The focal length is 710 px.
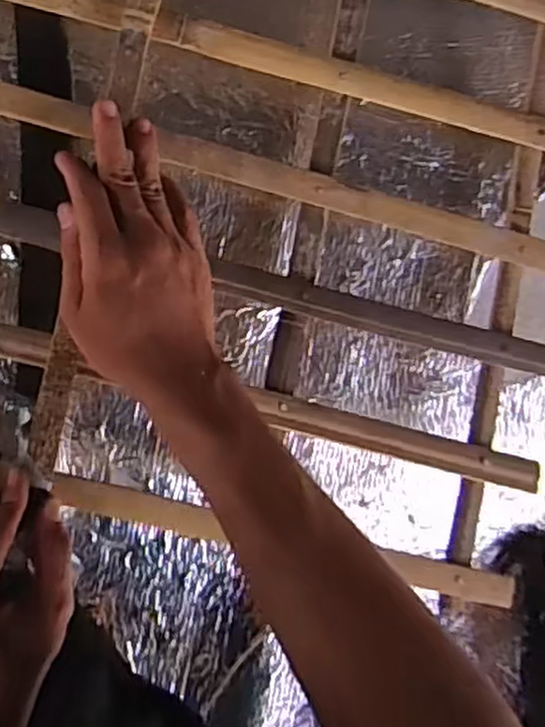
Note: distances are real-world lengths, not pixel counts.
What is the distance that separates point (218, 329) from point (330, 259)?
3.83 inches

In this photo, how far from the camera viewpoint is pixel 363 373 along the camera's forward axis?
55.3 cm

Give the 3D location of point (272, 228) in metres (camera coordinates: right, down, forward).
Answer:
(-0.001, -0.099, 0.511)

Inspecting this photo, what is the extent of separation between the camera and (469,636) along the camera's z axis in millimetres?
642

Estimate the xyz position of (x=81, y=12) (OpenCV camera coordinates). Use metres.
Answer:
(-0.124, -0.231, 0.425)

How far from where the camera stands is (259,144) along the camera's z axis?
49.9 centimetres

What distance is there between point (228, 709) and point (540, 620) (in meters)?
0.249

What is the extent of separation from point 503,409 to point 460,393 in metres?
0.045

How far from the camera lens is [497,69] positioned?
557 mm

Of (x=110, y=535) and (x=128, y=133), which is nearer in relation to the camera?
(x=128, y=133)

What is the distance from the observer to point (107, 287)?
0.401 meters

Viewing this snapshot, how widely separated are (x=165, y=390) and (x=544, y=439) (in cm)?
33.5

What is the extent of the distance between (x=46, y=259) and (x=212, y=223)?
118 millimetres

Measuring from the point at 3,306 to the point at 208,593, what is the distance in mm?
261

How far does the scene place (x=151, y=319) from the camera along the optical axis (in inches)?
16.14

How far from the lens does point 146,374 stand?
1.353 ft

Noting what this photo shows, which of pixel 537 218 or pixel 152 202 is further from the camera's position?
pixel 537 218

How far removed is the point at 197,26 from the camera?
0.450 meters

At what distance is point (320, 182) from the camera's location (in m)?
0.489

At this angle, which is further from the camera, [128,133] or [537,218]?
[537,218]

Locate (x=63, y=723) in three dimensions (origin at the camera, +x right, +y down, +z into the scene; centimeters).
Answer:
(-12.5, 20.3, 45.3)
